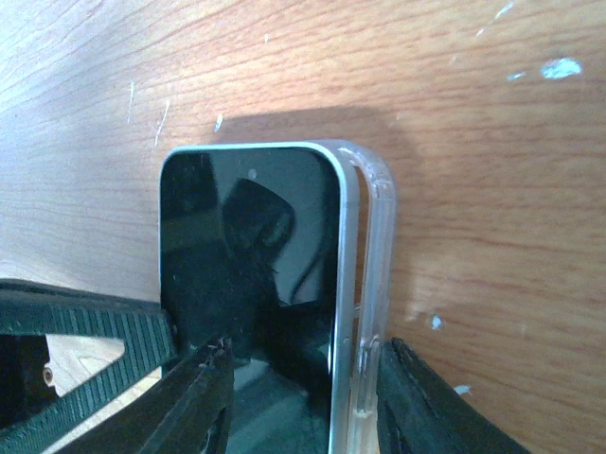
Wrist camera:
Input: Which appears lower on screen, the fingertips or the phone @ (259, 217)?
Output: The fingertips
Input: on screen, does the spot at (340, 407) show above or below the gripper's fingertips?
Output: Below
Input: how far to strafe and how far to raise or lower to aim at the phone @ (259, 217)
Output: Left: 1.3 centimeters, up: 3.1 centimeters
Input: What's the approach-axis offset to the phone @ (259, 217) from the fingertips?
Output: ~1.6 centimeters
